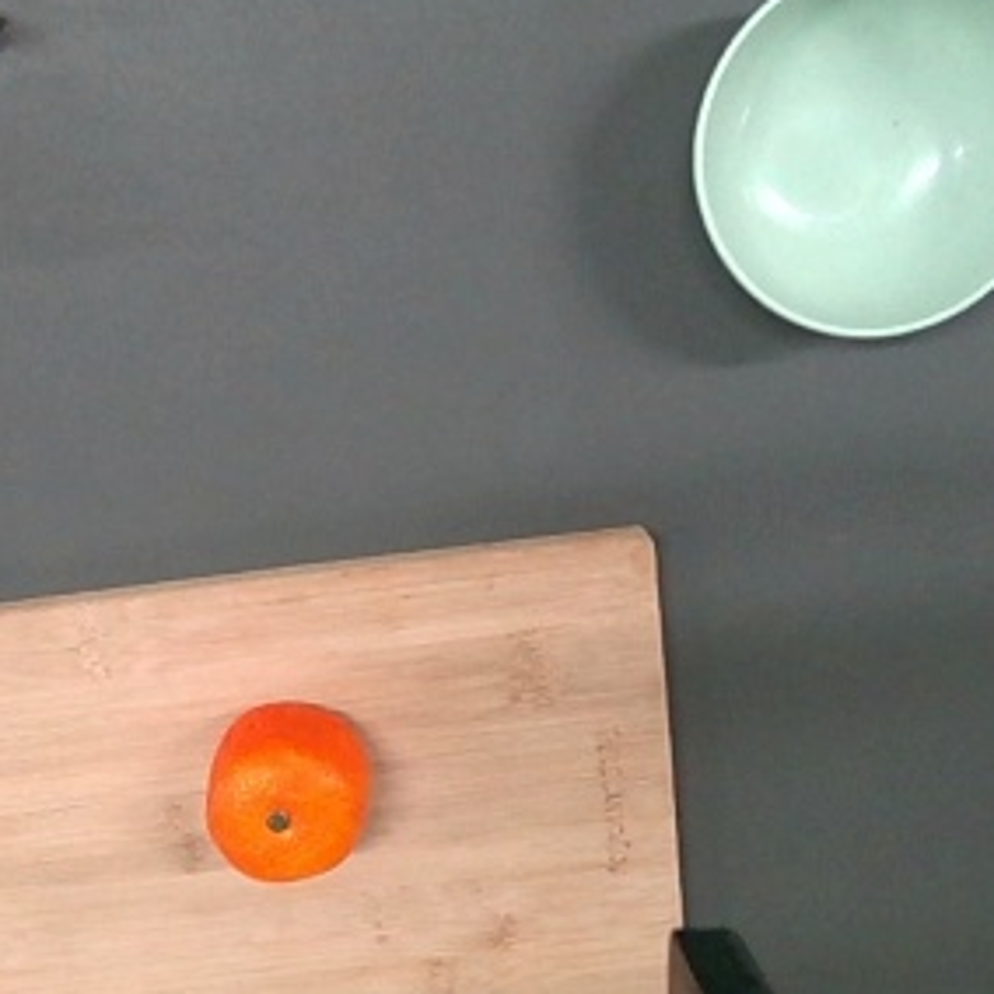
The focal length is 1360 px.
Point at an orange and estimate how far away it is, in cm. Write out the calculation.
Position in the image: (288, 789)
Edges: (288, 701), (288, 880)
Size in the image = 880 - 701 = 179 px
Real size ≈ 7.2 cm
Distance from the camera = focal length × real size / size in the image = 1360 × 7.2 / 179 = 54.7 cm
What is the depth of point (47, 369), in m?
0.555
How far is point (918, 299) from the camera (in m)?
0.512
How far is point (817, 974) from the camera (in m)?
0.624
